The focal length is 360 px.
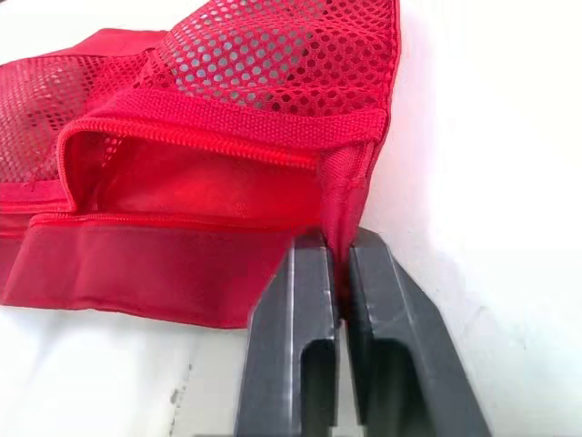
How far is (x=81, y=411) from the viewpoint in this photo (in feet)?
0.356

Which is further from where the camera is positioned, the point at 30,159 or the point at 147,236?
the point at 30,159

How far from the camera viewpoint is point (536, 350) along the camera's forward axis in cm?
8.6

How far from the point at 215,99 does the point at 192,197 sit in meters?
0.034

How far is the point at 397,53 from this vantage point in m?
0.115

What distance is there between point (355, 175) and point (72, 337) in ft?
0.374

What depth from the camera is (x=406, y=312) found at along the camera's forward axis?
0.062 meters

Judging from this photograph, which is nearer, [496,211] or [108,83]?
[496,211]

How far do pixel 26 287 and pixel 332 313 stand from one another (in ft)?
0.368

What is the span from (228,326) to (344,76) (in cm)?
8.2

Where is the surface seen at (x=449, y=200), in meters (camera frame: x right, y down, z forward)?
(0.050, -0.006, 0.112)

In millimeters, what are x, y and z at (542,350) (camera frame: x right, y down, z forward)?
(61, 32, 85)

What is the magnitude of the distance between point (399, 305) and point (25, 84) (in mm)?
207

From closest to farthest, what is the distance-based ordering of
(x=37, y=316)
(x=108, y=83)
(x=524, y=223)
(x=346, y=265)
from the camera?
(x=346, y=265) → (x=524, y=223) → (x=37, y=316) → (x=108, y=83)

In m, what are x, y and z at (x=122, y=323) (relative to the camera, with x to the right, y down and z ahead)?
(-0.057, 0.034, 0.116)

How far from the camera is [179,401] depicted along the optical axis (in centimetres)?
10.2

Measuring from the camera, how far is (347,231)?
3.26 inches

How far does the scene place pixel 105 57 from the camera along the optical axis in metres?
0.182

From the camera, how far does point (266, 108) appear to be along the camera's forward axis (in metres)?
0.104

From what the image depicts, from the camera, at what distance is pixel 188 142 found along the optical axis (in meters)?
0.099

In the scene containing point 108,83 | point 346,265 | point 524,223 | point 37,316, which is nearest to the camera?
point 346,265

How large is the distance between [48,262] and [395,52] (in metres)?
0.137

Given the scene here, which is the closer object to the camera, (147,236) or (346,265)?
(346,265)
